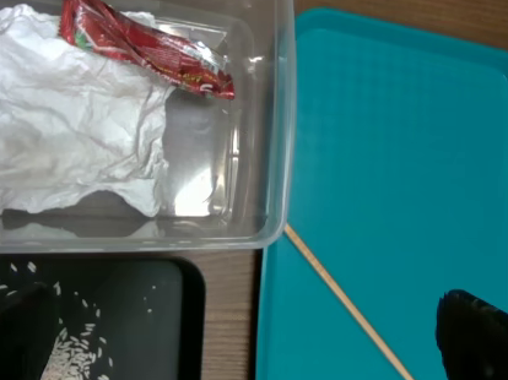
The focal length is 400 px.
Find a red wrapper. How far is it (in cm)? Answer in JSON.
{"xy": [96, 28], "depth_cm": 28.2}
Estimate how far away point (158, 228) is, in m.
0.31
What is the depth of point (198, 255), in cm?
32.9
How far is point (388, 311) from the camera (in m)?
0.38
